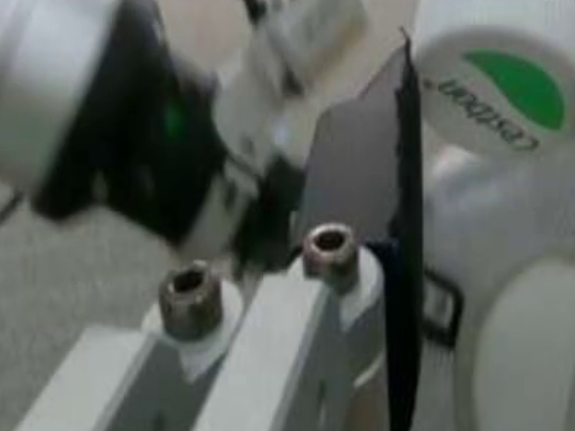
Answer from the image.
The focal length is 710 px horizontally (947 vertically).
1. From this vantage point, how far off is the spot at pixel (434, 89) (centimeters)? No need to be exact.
12 centimeters
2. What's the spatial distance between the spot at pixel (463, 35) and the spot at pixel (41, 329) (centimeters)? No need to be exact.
89 centimeters
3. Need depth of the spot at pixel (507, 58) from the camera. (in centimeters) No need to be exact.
11 centimeters
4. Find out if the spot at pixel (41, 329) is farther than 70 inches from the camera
no
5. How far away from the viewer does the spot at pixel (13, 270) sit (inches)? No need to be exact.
41 inches
